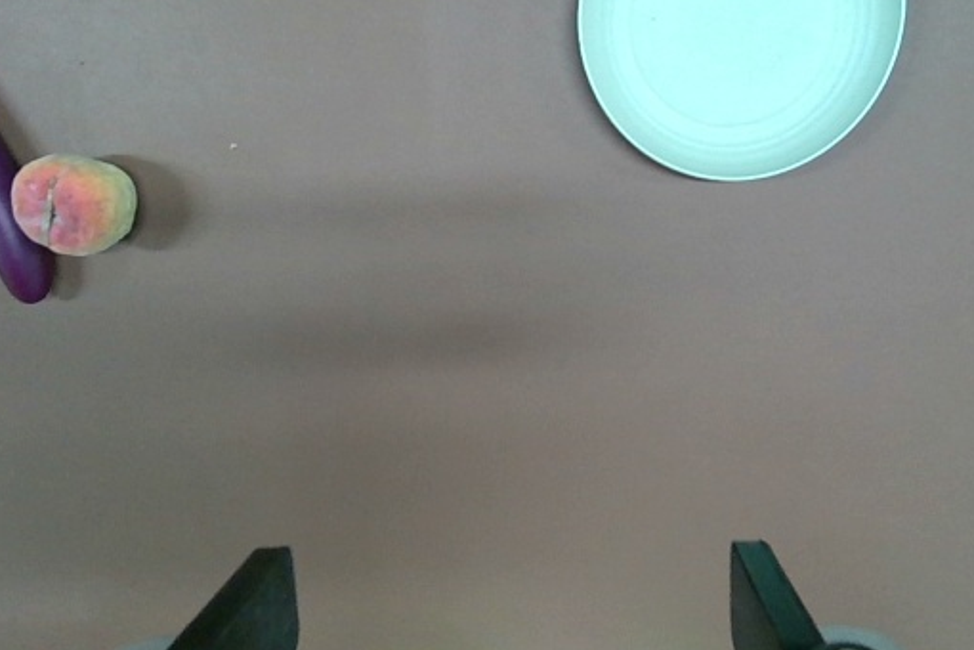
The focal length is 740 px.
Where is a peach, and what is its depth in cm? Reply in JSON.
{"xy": [75, 203], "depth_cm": 52.4}
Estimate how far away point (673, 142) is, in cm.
55.1
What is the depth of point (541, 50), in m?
0.544
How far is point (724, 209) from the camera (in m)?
0.569
